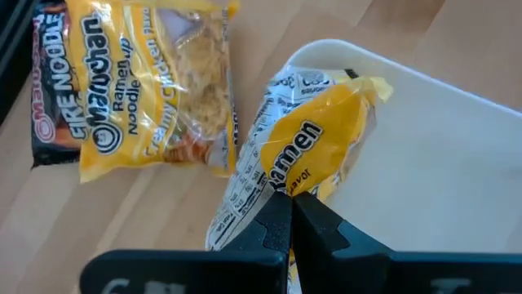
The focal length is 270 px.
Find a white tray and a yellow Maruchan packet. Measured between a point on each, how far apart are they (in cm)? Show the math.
White tray: pixel (428, 194), depth ≈ 19.7 cm
Yellow Maruchan packet: pixel (151, 62), depth ≈ 18.2 cm
Difference across the image ≈ 22.3 cm
Depth difference = 19.7 - 18.2 = 1.5 cm
Distance = √(difference across the image² + depth difference²) = √(22.3² + 1.5²) = 22.4 cm
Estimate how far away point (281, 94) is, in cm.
11.1
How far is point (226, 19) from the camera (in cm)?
19.4
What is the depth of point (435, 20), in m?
0.201
